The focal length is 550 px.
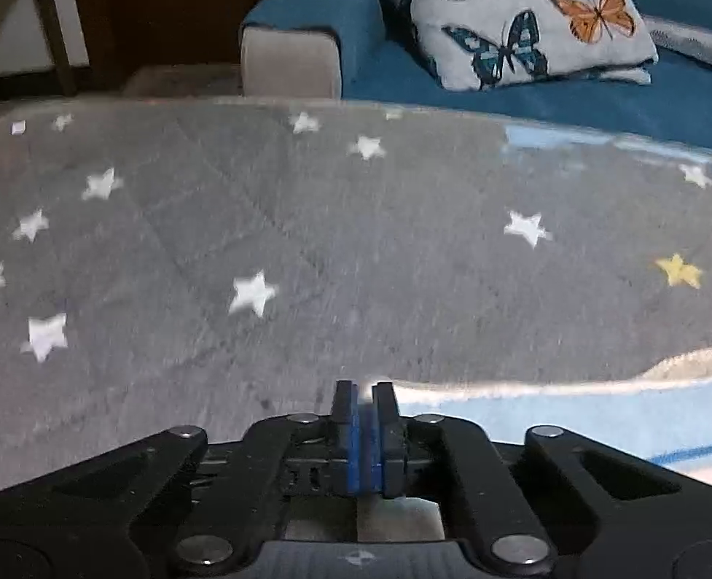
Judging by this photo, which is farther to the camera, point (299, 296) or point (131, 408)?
point (299, 296)

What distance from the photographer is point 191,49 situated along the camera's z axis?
6.542 ft

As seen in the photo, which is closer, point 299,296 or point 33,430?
point 33,430

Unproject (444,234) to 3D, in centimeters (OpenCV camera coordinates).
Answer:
(4.3, -2.7, 26.4)

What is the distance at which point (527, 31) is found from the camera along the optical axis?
1.089 meters

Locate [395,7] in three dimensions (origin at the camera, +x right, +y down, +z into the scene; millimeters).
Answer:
(96, -690, 1204)

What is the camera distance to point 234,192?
293mm

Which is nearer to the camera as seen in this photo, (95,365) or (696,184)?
(95,365)

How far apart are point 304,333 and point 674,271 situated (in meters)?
0.186

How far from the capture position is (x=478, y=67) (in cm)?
109.7

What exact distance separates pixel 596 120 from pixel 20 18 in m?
2.219

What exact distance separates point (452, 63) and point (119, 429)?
1.106 meters

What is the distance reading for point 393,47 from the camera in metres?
1.258

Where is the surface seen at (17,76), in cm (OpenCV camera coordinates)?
(-154.5, -94.4, 197.8)

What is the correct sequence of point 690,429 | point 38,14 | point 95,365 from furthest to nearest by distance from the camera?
point 38,14 → point 95,365 → point 690,429

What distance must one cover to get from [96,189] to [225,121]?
0.338 feet

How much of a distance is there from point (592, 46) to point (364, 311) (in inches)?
46.47

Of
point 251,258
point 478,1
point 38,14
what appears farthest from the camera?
point 38,14

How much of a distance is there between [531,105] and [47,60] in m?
1.999

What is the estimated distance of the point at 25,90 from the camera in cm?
202.3

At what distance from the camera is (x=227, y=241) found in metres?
0.263

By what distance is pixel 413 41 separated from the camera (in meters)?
1.178

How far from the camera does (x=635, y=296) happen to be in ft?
0.757
